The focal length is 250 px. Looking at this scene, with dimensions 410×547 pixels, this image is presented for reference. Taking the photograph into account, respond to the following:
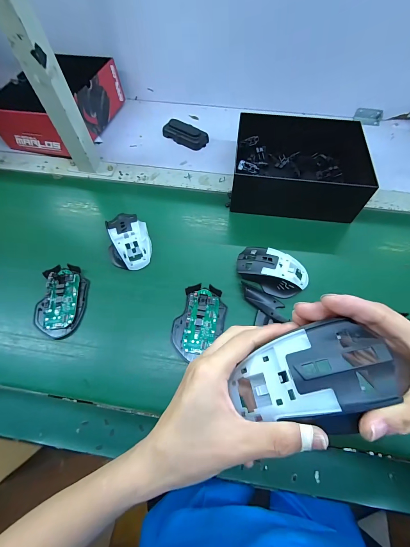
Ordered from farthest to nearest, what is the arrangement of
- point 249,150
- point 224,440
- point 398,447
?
point 249,150, point 398,447, point 224,440

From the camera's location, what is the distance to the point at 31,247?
54.9cm

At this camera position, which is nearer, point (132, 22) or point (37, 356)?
point (37, 356)

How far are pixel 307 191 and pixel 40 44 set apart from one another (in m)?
0.463

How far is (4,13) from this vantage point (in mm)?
309

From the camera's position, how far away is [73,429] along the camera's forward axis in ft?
1.063

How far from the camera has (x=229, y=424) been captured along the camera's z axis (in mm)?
165

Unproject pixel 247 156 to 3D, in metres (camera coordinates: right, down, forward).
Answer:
(0.090, -0.248, 0.532)

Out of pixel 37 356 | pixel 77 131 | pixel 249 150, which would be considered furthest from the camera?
pixel 249 150

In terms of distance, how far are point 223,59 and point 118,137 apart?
0.318 m

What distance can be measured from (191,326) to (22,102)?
23.98 inches

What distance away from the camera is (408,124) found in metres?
0.617

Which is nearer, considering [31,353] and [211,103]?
[31,353]

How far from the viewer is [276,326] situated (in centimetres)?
19.6

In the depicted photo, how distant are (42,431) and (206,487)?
23.9 centimetres

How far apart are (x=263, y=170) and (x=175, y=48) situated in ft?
1.234

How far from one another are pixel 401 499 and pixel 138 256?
0.473 metres

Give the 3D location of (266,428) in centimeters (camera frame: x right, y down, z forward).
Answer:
(3.8, 9.7, 15.8)

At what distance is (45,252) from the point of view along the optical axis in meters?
0.570

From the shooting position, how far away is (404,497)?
292 mm

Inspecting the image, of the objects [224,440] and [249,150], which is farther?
[249,150]

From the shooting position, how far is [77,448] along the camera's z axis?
31.4cm

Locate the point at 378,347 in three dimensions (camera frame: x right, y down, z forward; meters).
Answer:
(0.113, 0.049, 0.164)
